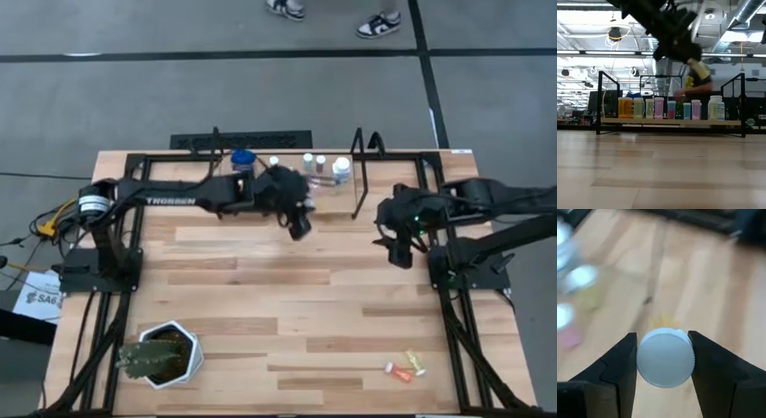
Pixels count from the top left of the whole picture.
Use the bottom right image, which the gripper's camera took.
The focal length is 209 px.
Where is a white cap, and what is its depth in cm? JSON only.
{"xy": [666, 357], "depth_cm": 9.0}
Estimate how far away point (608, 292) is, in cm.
29.5
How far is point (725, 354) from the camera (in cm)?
7.8
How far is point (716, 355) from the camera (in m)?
0.08
